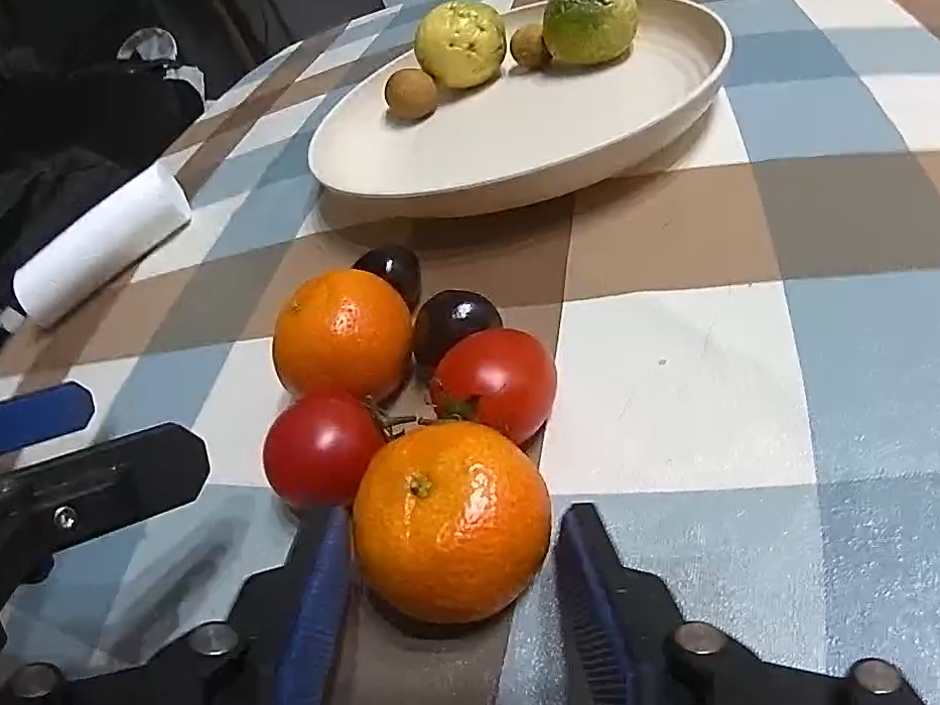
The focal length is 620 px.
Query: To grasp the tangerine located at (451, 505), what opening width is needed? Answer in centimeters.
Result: 4 centimeters
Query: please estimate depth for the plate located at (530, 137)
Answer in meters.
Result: 0.25 meters
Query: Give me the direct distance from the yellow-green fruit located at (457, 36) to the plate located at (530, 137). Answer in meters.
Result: 0.08 meters
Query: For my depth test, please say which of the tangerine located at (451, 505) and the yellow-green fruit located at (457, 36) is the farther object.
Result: the yellow-green fruit
